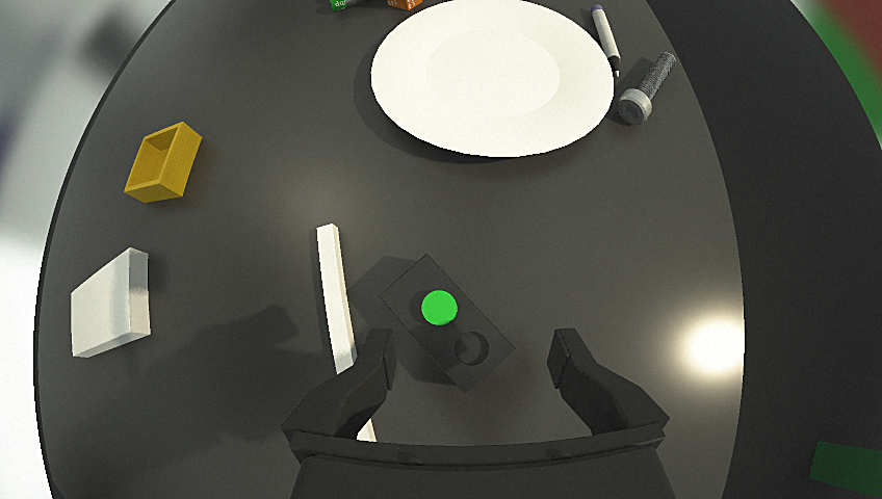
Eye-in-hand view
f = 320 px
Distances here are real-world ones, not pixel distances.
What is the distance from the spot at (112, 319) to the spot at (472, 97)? 368 mm.
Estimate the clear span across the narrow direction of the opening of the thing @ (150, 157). 55 mm.
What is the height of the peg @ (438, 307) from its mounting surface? 6 mm.
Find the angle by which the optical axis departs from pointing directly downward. 17°.
